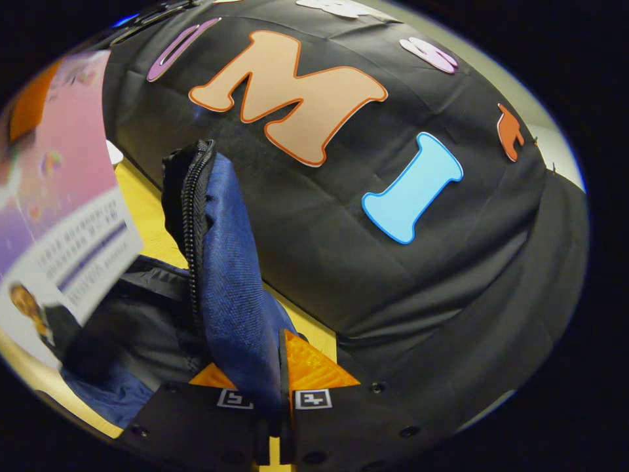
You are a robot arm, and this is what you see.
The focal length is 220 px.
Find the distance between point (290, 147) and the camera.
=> 415 millimetres
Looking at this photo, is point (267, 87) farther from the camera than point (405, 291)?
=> No
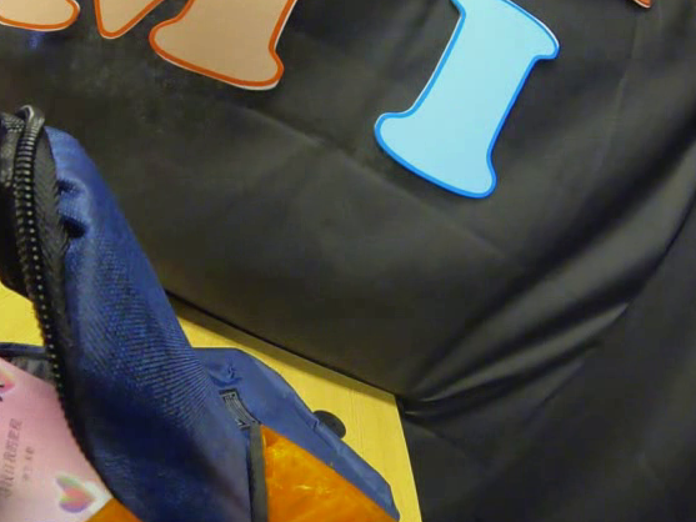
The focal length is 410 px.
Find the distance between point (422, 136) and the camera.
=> 446 millimetres
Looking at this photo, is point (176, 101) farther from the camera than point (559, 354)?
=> No
